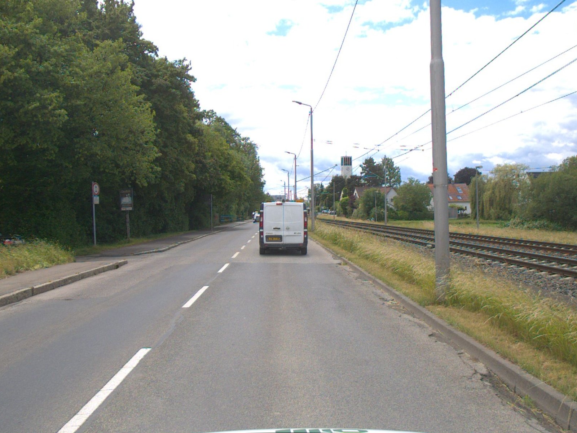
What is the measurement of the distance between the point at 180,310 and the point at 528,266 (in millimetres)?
10935

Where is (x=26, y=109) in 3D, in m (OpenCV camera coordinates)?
(-10.08, -3.93, 22.47)

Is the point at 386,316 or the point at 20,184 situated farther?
the point at 20,184

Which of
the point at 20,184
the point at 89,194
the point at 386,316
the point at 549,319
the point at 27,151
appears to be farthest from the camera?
the point at 89,194

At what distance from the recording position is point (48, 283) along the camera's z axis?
13.5 metres

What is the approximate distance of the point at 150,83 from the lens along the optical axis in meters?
37.0

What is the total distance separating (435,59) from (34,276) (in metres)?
11.3

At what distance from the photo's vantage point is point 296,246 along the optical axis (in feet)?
69.3

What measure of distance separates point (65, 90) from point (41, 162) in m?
3.16

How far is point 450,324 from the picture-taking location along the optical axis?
7.85m

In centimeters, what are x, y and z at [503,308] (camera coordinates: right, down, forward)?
(268, 109, 723)

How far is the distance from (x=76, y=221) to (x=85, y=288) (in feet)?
61.0

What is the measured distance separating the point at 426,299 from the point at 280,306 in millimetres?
2426

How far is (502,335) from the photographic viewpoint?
6788mm

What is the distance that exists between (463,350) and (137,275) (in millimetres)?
11268

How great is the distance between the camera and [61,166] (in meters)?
28.3

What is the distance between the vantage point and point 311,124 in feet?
136

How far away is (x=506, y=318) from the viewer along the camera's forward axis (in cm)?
725

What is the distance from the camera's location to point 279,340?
7161 mm

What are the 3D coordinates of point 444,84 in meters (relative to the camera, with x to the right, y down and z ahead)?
(2.50, -2.01, 9.32)

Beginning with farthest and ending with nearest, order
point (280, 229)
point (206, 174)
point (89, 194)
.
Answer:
point (206, 174), point (89, 194), point (280, 229)

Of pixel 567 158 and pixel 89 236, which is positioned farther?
pixel 567 158
